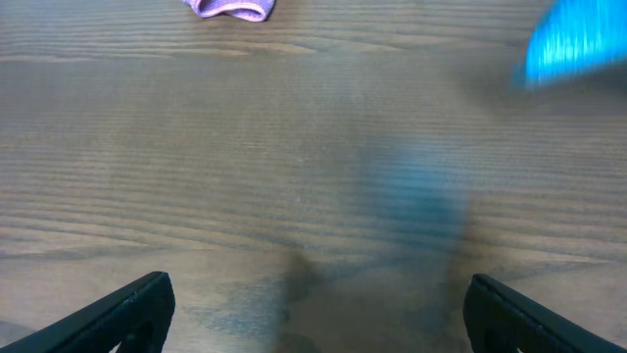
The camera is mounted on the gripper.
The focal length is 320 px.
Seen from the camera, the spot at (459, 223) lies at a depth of 19.1 centimetres.
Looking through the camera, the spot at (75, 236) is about 20.8 centimetres away.
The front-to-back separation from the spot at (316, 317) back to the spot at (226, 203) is 4.0 centimetres.
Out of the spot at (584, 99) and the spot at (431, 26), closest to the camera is the spot at (584, 99).
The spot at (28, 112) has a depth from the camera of 27.3 centimetres.
